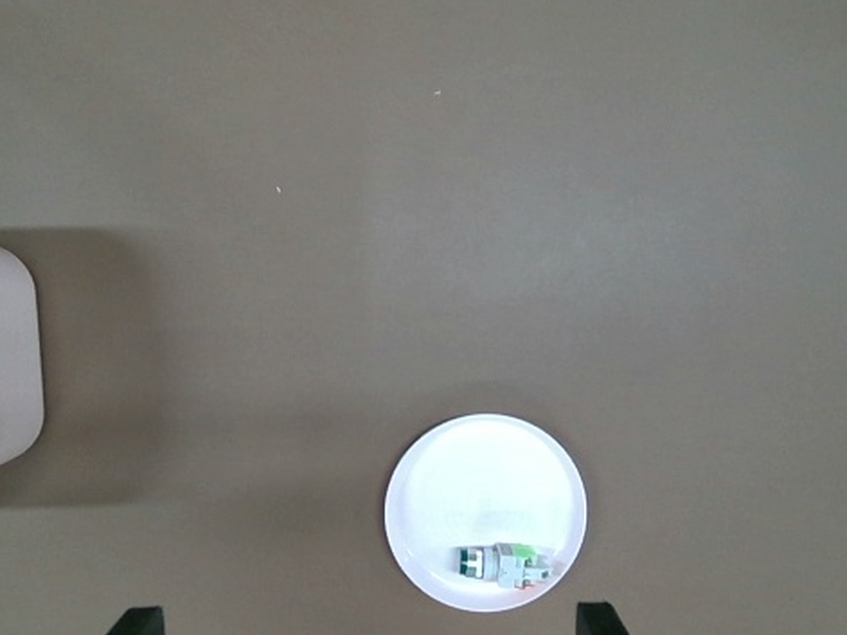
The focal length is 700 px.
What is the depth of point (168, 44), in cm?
61.6
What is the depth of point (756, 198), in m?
0.625
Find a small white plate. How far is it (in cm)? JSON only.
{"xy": [488, 479], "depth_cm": 64.2}
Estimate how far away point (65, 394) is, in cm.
64.1
